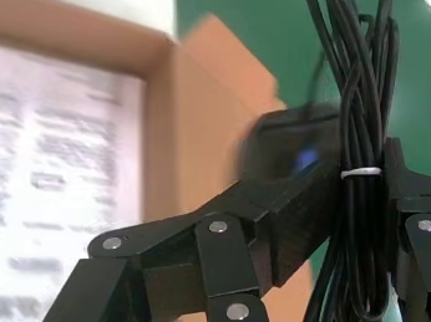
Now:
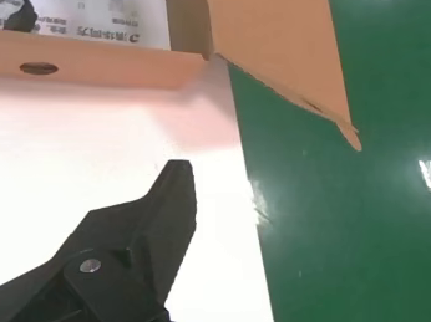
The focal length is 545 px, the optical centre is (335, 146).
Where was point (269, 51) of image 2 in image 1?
hidden
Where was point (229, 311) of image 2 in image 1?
out of view
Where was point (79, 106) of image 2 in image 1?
out of view
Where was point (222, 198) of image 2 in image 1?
out of view
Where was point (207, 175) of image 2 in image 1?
out of view
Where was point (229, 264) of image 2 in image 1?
out of view
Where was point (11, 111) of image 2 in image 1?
out of view
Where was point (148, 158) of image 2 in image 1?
out of view
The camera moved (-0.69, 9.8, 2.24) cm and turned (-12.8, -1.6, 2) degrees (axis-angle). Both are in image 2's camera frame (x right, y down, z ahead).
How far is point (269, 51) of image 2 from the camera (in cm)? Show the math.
In image 1: hidden, so can't triangulate
Depth ≈ 38.1 cm
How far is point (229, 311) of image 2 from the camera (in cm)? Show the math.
In image 1: out of view, so can't triangulate
Depth ≈ 32.1 cm
